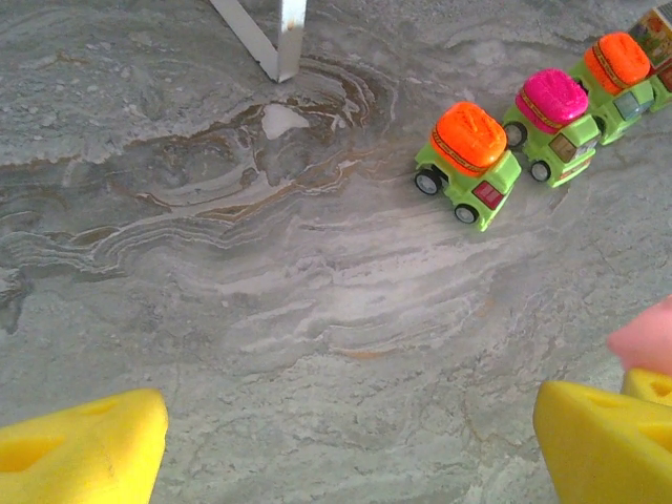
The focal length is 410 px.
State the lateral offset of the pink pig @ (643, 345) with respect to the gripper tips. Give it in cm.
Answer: Estimate: 8.9 centimetres right.
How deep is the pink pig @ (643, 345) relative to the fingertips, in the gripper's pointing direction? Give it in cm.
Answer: About 3.1 centimetres.
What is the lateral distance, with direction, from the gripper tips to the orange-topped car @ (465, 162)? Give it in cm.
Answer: Best guess: 5.0 centimetres right.
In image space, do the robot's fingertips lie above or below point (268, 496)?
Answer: The robot's fingertips appear above point (268, 496) in the image.
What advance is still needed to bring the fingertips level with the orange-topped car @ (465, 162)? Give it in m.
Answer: 0.104 metres along the approach axis.
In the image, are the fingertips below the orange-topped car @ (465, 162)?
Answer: Yes.
